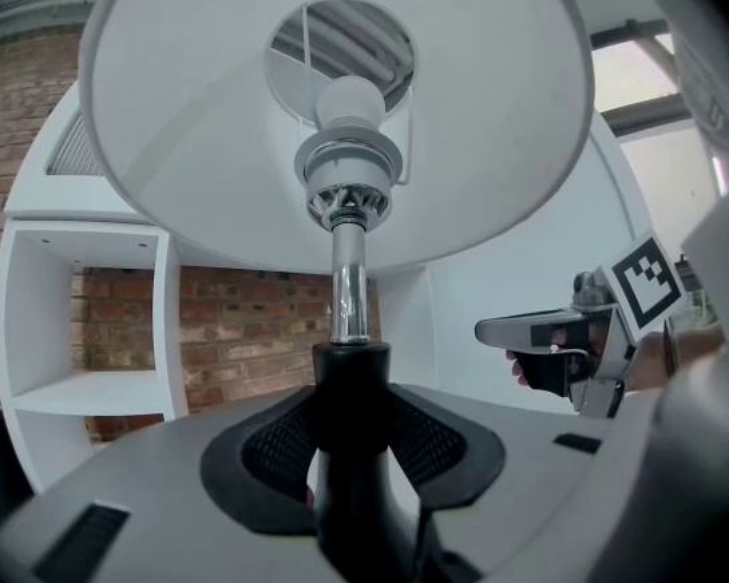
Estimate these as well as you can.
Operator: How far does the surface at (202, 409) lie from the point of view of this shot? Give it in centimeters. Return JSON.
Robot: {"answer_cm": 40.5}
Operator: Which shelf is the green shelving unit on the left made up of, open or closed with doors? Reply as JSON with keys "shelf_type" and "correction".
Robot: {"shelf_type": "open", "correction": "the shelving unit is white, not green"}
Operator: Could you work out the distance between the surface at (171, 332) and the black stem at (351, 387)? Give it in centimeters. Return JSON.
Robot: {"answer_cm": 34.9}
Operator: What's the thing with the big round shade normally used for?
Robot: Lighting a room
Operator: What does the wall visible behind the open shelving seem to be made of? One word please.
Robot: Brick
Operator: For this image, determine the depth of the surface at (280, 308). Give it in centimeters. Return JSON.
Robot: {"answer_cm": 60.7}
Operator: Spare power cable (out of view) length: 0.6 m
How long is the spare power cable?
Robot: 0.6 m
